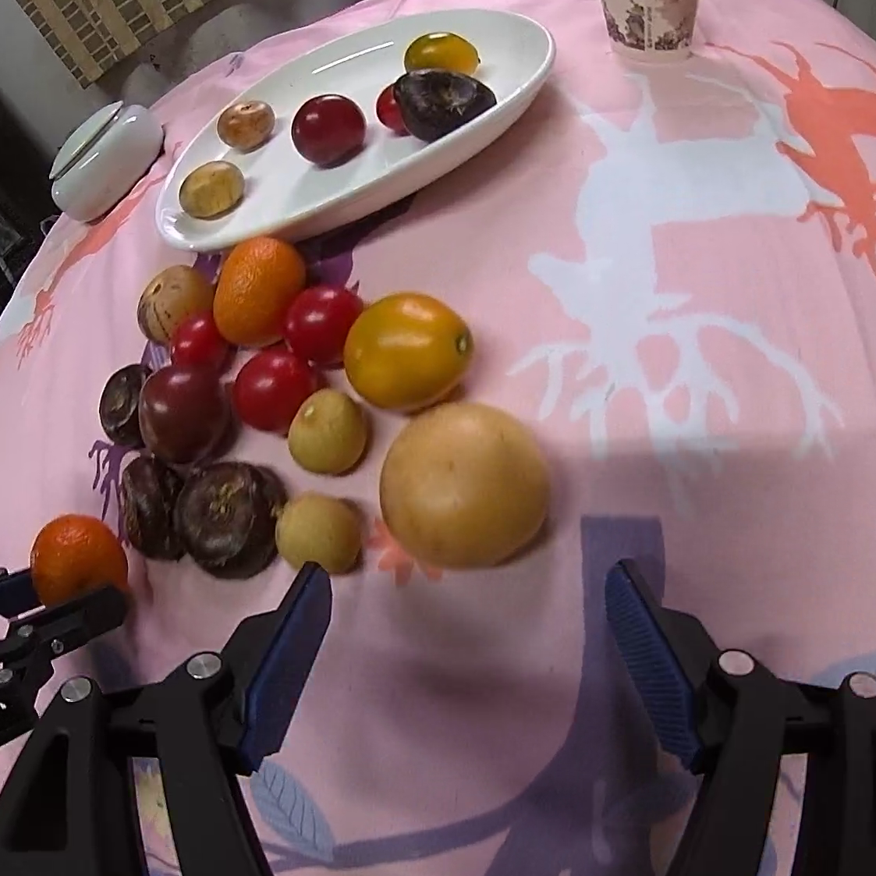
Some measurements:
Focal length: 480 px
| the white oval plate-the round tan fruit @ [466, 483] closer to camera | the round tan fruit |
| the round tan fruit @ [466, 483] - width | 4.4 cm |
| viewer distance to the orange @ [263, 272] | 16.1 cm |
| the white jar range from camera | 30.4 cm |
